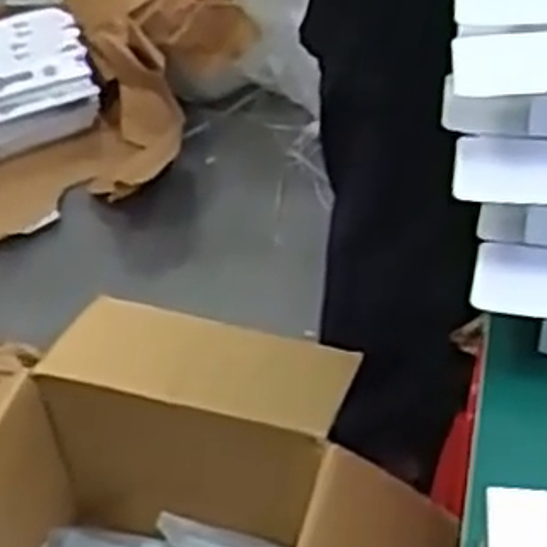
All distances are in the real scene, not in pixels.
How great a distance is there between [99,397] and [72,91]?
1.022 metres

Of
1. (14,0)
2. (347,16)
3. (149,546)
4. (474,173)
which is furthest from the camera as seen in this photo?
(14,0)

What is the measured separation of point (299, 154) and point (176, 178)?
27.2cm

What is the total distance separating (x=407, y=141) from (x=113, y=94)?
3.731 feet

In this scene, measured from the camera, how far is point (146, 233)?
81.36 inches

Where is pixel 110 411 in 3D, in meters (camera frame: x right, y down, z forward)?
(-0.204, 0.172, 1.384)

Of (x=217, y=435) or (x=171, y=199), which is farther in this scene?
(x=171, y=199)

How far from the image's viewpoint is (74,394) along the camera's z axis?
1384 mm

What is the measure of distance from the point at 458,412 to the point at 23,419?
0.619 meters

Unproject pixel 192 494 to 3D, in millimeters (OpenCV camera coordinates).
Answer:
(-108, 296, 1480)

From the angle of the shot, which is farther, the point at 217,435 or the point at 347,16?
the point at 217,435

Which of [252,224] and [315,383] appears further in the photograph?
[252,224]

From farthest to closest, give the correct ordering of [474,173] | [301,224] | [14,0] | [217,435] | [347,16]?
1. [14,0]
2. [301,224]
3. [217,435]
4. [347,16]
5. [474,173]

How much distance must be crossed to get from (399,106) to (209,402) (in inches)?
16.66

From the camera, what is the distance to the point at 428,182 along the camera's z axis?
50.79 inches

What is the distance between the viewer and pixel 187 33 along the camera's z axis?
7.274 ft

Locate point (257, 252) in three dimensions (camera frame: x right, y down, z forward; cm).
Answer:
(-3.0, -4.0, 203.7)

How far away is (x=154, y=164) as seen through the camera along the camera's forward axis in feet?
7.131

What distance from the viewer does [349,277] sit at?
55.99 inches

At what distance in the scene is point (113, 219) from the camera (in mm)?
2097

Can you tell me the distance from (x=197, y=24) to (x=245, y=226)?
0.446 meters

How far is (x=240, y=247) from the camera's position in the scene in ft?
6.693

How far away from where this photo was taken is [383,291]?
141.9 centimetres
